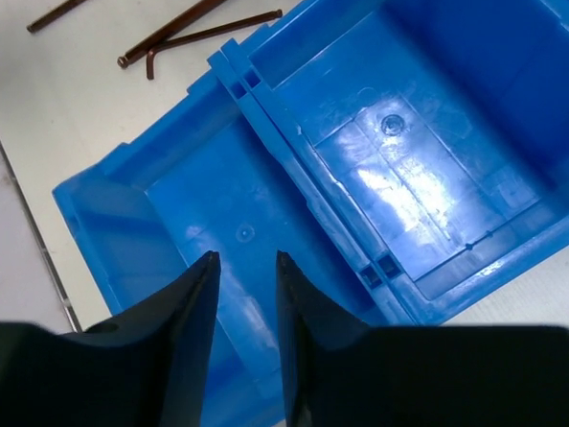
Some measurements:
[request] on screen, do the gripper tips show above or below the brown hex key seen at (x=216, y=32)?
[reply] The gripper tips appear below the brown hex key seen at (x=216, y=32) in the image.
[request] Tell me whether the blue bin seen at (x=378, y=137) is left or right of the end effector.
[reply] The side of the gripper that the blue bin seen at (x=378, y=137) is on is the right.
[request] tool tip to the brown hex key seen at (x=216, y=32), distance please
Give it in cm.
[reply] Measured from the fingertips, the brown hex key seen at (x=216, y=32) is 29.3 centimetres away.
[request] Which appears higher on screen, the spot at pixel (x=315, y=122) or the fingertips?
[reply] In the picture, the spot at pixel (x=315, y=122) appears higher than the fingertips.
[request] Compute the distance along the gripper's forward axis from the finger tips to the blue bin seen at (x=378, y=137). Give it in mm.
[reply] Projected onto the approach axis, the distance from the fingertips to the blue bin seen at (x=378, y=137) comes to 165 millimetres.
